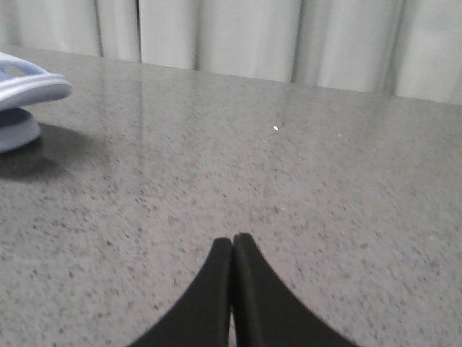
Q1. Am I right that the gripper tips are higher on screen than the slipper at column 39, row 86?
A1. no

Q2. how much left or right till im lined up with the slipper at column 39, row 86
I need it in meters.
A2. 0.135 m to the left

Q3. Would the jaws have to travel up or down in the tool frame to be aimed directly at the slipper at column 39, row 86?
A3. up

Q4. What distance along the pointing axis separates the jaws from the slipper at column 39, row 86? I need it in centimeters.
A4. 15.9 cm

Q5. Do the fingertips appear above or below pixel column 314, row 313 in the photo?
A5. above

